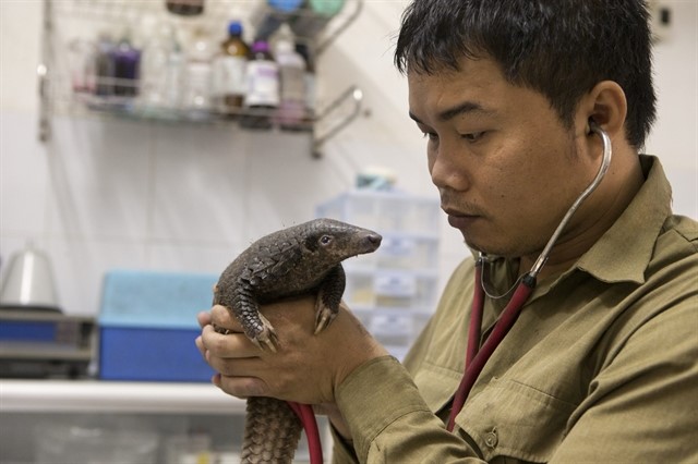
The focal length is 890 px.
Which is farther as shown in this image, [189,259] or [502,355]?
[189,259]

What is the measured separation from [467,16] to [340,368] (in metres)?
0.45

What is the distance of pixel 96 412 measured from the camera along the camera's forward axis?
7.79 feet

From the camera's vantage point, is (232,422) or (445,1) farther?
(232,422)

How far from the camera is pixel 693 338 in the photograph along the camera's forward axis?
0.91 metres

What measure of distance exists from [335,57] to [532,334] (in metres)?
2.13

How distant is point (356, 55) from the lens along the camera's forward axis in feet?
10.2

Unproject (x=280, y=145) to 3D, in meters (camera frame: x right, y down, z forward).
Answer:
(-0.23, -0.29, 3.00)

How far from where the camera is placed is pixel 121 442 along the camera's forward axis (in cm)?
245

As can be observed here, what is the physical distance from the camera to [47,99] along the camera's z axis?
2713 mm

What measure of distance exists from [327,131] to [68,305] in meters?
1.01

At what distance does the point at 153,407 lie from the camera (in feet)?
7.69

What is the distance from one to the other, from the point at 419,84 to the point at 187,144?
194 cm

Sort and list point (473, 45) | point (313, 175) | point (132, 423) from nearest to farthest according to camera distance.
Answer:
point (473, 45) < point (132, 423) < point (313, 175)

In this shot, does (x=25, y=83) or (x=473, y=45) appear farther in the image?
(x=25, y=83)

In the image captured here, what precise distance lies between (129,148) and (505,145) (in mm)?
2034

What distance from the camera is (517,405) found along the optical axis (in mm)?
1016

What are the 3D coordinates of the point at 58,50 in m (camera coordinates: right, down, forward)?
(-0.92, -0.57, 2.83)

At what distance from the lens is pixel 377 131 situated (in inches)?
123

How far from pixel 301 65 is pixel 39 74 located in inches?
30.3

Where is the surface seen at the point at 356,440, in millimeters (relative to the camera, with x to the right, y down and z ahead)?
(8, 242, 1036)

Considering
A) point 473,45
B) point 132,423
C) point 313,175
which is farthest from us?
point 313,175

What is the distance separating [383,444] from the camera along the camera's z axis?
39.0 inches
